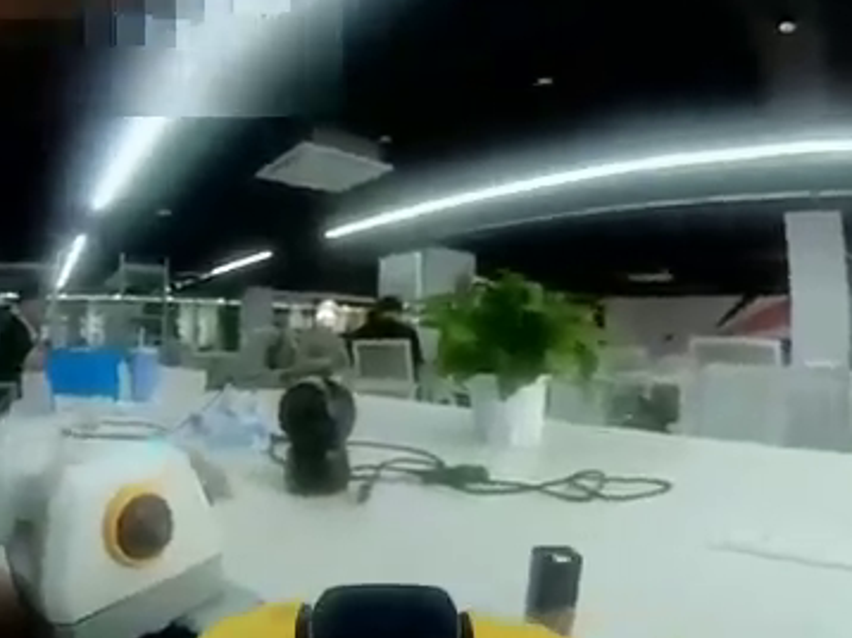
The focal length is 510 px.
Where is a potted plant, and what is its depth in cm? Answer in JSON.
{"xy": [510, 332], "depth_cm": 86.8}
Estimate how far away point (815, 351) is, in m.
3.496
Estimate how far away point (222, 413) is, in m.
0.828
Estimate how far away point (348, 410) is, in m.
0.624
